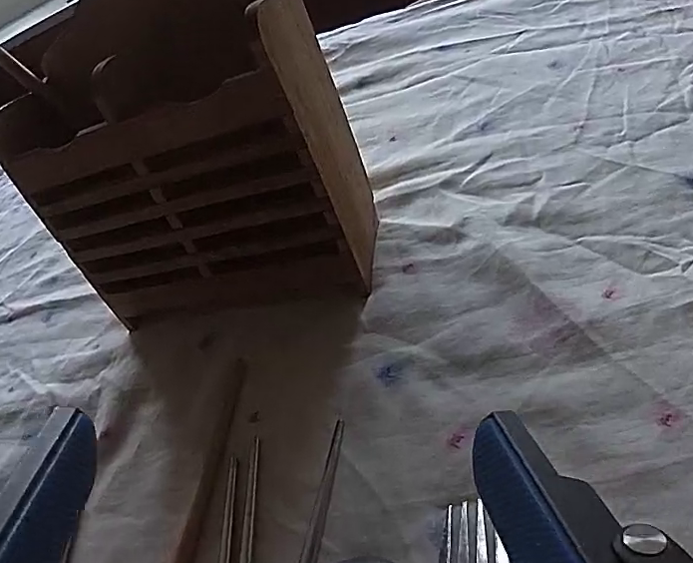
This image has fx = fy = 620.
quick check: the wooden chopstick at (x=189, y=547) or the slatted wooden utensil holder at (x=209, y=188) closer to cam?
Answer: The wooden chopstick.
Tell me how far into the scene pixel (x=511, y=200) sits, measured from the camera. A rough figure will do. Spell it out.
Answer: Twenty-nine centimetres.
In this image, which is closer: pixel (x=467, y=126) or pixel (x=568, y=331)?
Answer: Pixel (x=568, y=331).
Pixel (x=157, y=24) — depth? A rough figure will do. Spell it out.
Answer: Twenty-six centimetres.
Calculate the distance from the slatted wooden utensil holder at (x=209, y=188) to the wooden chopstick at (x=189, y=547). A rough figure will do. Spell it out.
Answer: Fifteen centimetres.
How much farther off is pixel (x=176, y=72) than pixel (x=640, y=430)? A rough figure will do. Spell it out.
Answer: Seven centimetres.
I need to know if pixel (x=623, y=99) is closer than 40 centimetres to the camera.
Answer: Yep.
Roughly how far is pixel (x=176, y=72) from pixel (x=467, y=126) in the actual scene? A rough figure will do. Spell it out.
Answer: Eighteen centimetres.
